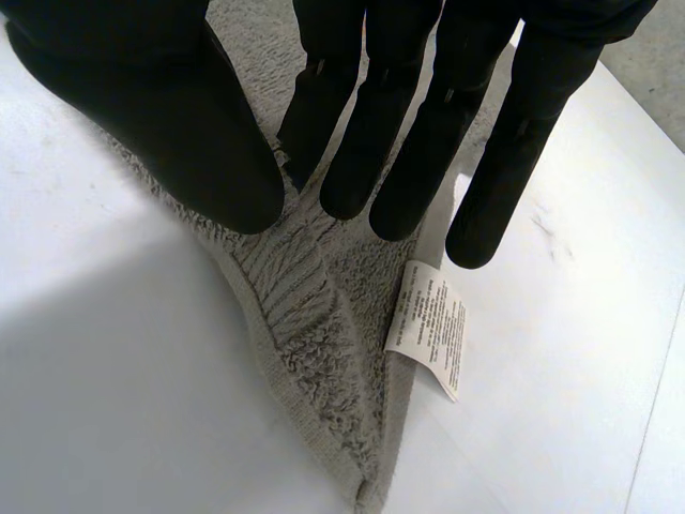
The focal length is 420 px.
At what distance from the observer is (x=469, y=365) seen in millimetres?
182

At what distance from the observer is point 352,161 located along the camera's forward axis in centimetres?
13.0

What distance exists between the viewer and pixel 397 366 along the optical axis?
0.161 m

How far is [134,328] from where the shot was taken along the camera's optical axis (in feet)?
0.412

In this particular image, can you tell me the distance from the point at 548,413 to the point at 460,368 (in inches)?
2.09

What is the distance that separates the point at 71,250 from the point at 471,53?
128mm

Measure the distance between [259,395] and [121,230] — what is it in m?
0.069

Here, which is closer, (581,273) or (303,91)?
(303,91)

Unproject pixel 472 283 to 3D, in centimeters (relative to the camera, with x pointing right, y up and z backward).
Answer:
(6.6, -1.5, -20.8)

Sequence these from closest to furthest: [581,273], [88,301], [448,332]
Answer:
[88,301] < [448,332] < [581,273]

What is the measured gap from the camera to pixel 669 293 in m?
0.302

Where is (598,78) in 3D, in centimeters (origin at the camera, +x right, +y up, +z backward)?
(28.9, 19.4, -46.3)

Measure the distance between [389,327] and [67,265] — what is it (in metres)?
0.113

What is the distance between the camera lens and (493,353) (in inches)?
7.58

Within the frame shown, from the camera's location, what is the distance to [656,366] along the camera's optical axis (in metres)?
0.252

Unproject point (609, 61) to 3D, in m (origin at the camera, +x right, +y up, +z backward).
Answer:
(0.329, 0.233, -0.507)

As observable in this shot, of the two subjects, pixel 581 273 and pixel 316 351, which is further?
pixel 581 273

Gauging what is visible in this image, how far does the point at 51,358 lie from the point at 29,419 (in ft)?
0.051

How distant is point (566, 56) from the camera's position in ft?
0.312

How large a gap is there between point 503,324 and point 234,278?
0.439 ft

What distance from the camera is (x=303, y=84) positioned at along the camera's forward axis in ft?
0.423

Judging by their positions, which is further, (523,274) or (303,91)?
(523,274)

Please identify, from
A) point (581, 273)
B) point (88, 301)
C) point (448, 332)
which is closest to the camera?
point (88, 301)
